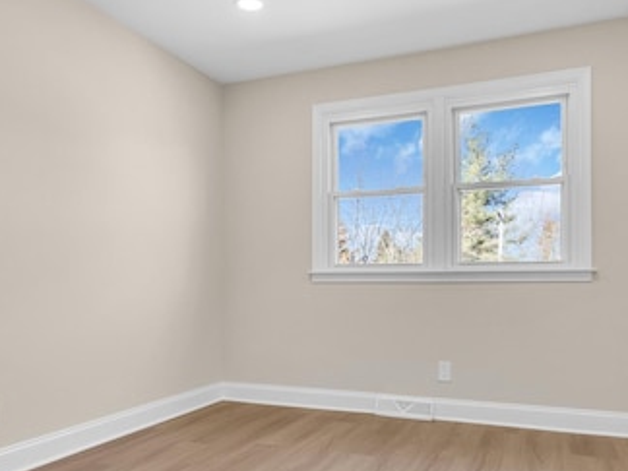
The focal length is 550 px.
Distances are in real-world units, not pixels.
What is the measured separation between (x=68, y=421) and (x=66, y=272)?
2.78 feet

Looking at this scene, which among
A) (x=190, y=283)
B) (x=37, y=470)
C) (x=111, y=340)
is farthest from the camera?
(x=190, y=283)

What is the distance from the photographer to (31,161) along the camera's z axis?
2880 millimetres

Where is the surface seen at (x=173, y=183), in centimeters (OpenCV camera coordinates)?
(-103, -37, 401)

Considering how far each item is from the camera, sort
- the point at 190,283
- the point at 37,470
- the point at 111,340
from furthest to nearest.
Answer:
the point at 190,283 > the point at 111,340 > the point at 37,470

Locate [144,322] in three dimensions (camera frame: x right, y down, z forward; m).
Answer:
(-1.15, 0.60, 3.63)

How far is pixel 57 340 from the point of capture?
295 cm

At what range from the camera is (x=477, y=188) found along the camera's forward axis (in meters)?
3.89

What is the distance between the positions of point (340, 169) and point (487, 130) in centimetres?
113

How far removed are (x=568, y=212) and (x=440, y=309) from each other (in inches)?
41.0

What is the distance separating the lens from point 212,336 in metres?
4.35

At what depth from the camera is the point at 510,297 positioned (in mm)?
3676

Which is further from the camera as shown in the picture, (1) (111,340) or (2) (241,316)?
(2) (241,316)

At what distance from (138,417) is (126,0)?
2579 millimetres

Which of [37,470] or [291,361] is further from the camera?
[291,361]

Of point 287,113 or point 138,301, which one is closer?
point 138,301

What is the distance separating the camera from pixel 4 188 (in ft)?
8.94

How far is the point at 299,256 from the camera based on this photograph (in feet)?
14.2

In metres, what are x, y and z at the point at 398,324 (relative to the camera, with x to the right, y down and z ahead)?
(0.61, 0.66, 3.96)

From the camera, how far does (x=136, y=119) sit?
12.0 ft

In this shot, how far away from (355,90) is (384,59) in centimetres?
30

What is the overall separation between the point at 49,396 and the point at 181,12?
7.87 feet

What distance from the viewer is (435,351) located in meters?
3.83
